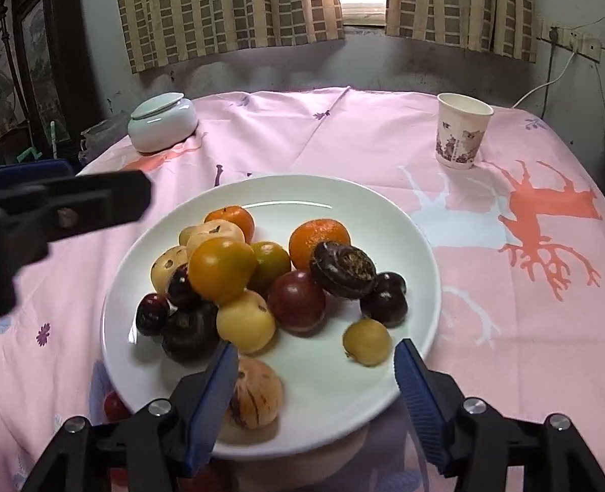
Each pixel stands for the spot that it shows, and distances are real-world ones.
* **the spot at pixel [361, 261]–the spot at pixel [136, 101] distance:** 1566 mm
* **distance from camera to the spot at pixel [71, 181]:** 70 mm
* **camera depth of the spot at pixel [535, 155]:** 346 mm
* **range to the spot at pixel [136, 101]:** 1270 mm
